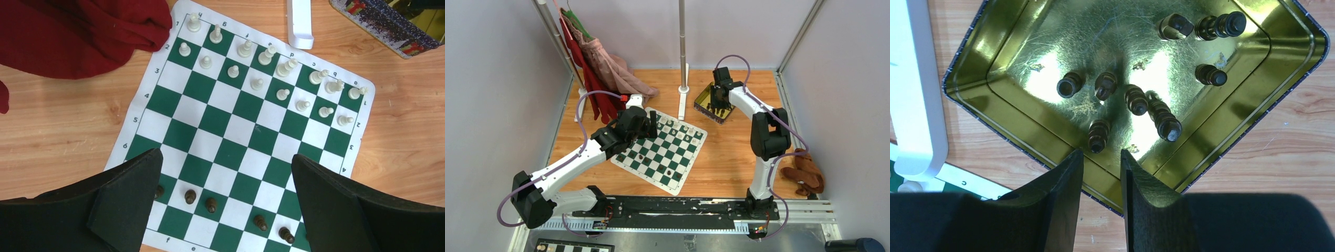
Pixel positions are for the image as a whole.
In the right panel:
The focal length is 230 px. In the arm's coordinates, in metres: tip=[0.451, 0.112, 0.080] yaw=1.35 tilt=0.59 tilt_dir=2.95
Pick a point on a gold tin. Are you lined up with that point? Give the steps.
Gold tin: pixel (995, 63)
Spot straight below the gripper: (1102, 145)
Error right in the image ≈ -0.088 m
Error up in the image ≈ 0.057 m
Image right, in the arm's axes = (cos(yaw), sin(yaw)) = (cos(1.35), sin(1.35)) = (0.219, 0.976)
Image up, in the arm's axes = (-sin(yaw), cos(yaw)) = (-0.976, 0.219)
Move = error right * image right + error up * image up = -0.088 * (0.219, 0.976) + 0.057 * (-0.976, 0.219) = (-0.075, -0.073) m
Goal = tip + move = (0.451, 0.112) + (-0.075, -0.073) = (0.376, 0.039) m
Distance to move = sqrt((-0.075)^2 + (-0.073)^2) = 0.105 m
Lined up (within 0.02 m)? 0.105 >= 0.02, so no
